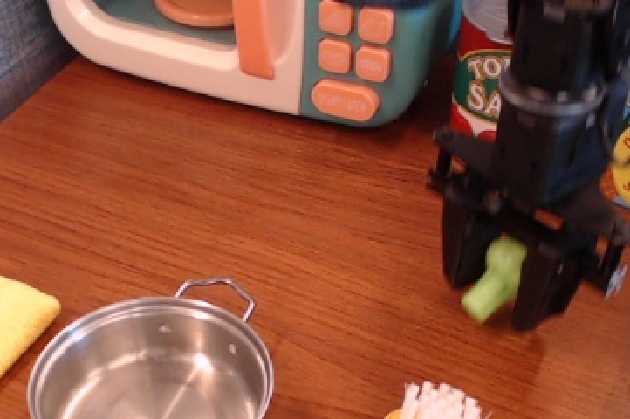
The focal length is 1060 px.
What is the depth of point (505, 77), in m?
0.412
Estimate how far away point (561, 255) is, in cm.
42.9
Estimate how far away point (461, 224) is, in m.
0.465
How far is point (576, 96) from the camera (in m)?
0.398
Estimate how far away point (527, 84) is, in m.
0.404
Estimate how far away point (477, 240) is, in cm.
47.8
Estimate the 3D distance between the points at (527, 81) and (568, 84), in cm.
1.6
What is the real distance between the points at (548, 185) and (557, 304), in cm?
6.8
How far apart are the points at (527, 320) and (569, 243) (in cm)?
4.3
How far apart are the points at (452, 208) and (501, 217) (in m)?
0.022
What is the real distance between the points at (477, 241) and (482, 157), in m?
0.043
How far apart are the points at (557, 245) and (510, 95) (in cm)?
6.7
